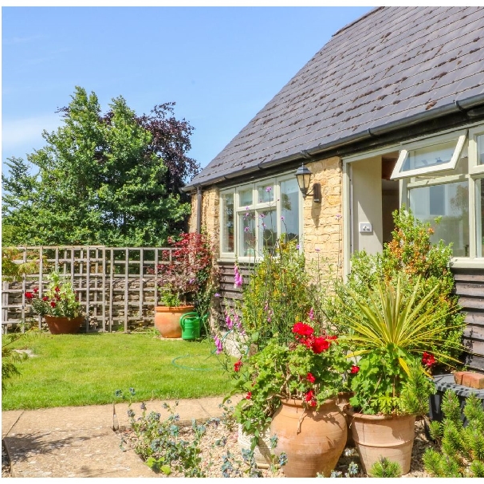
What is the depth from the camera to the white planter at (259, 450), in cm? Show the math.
Edge pixels: (267, 429), (267, 468)
Real size across the line of sight ≈ 26.6 cm
Apparent size = 468 − 429 = 39 px
Focal length ≈ 570 px
Depth = focal length × real size / apparent size = 570 × 26.6 / 39 = 388.8 cm
